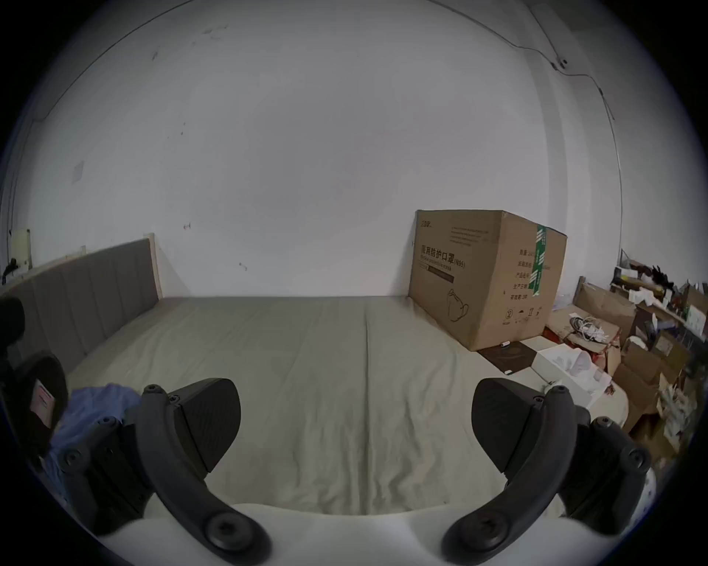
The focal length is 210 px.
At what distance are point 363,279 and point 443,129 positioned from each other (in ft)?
3.305

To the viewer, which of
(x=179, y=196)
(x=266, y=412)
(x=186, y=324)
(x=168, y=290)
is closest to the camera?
(x=266, y=412)

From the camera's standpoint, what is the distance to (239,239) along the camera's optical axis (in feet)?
3.111

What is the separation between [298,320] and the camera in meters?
0.817

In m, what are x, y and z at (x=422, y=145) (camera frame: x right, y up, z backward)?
(0.378, 0.760, -0.950)

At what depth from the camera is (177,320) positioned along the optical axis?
69.2 centimetres

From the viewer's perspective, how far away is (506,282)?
0.592 meters

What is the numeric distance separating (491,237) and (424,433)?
595mm

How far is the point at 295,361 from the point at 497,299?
681 mm

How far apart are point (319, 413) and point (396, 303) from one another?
76.1 cm

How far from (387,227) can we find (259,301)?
0.761 m

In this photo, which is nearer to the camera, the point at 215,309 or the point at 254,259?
the point at 215,309

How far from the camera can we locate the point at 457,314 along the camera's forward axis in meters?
0.754

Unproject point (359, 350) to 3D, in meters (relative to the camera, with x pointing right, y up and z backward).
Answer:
(0.018, -0.214, -0.648)

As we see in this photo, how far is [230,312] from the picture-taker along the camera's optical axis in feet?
2.731

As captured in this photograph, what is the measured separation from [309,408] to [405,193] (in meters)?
1.051

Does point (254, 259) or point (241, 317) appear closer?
point (241, 317)

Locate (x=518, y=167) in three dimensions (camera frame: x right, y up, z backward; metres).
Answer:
(1.171, 0.822, -1.034)

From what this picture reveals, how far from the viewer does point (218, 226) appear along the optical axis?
0.905 metres

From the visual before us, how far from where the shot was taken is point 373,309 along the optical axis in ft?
3.205

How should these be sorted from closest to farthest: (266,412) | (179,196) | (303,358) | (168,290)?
(266,412), (303,358), (179,196), (168,290)

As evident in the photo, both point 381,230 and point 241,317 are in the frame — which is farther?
point 381,230

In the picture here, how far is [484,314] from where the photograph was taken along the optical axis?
0.617m
